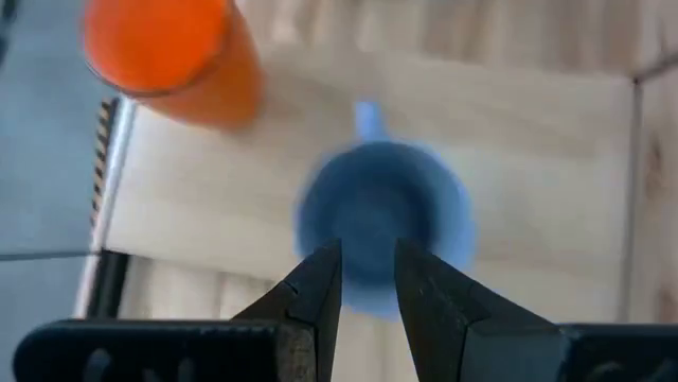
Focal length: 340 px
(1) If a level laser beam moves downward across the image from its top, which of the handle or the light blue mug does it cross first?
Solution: The handle.
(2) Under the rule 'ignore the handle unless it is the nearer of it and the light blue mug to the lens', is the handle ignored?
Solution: Yes.
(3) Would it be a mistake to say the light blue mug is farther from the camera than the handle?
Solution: Yes.
